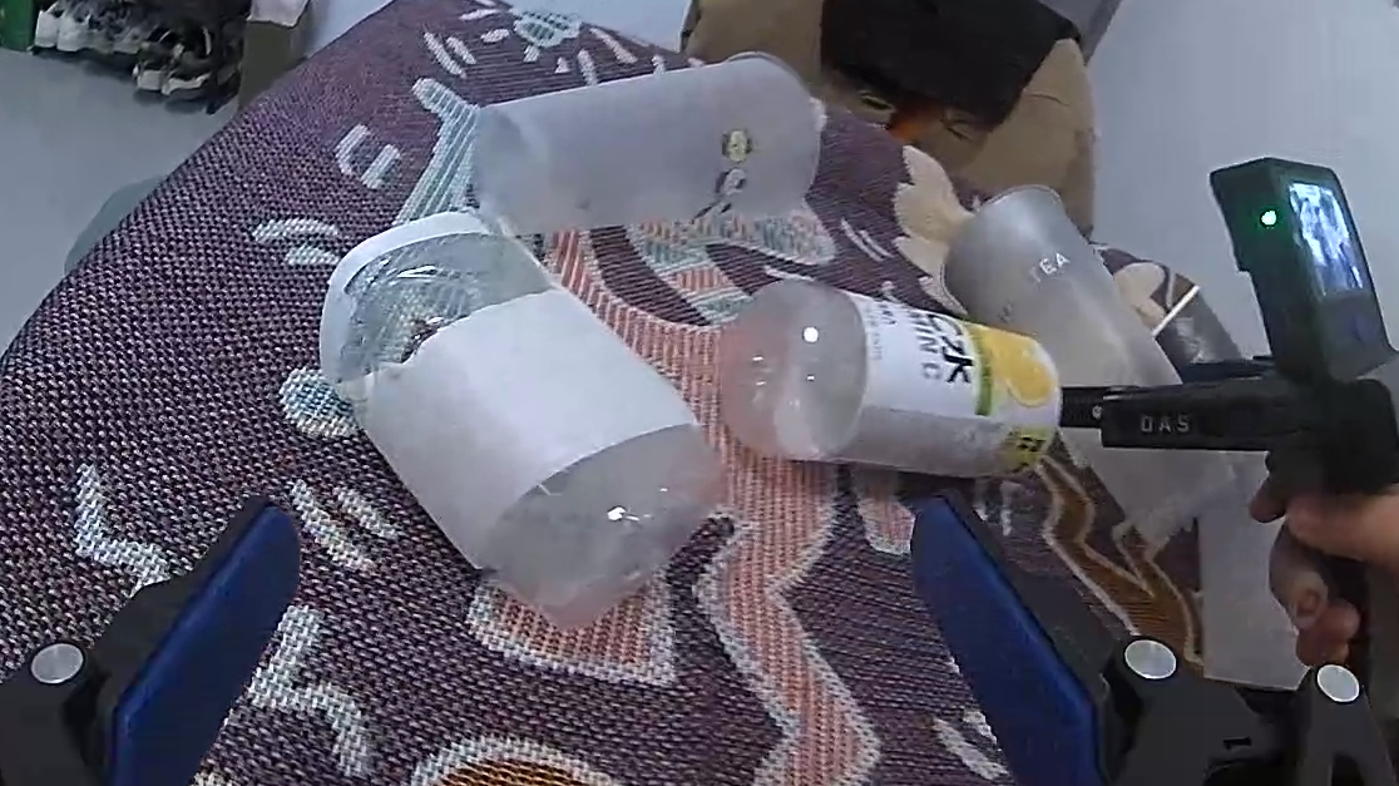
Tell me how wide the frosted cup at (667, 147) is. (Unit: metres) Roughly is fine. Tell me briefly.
The frosted cup at (667, 147) is roughly 0.07 m across.
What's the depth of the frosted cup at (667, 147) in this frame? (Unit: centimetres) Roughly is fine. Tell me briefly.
The frosted cup at (667, 147) has a depth from the camera of 33 cm.
